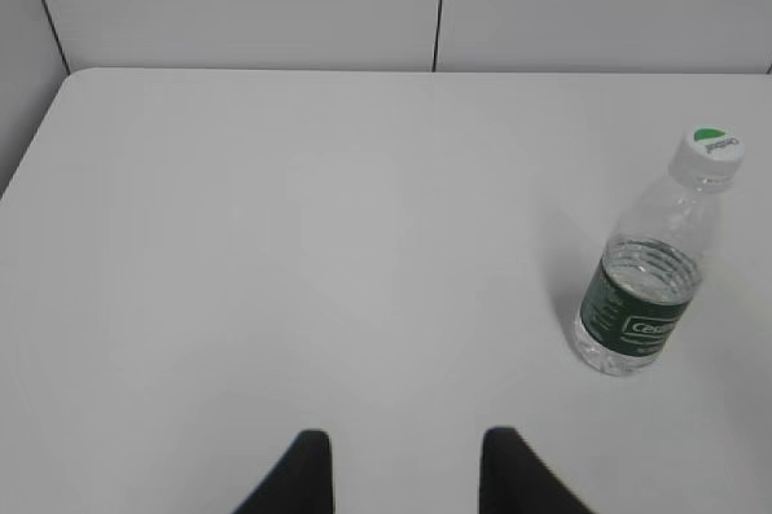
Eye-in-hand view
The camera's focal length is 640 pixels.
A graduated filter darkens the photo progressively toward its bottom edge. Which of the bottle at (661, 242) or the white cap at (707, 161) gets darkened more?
the bottle
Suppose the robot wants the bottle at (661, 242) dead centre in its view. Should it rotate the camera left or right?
right
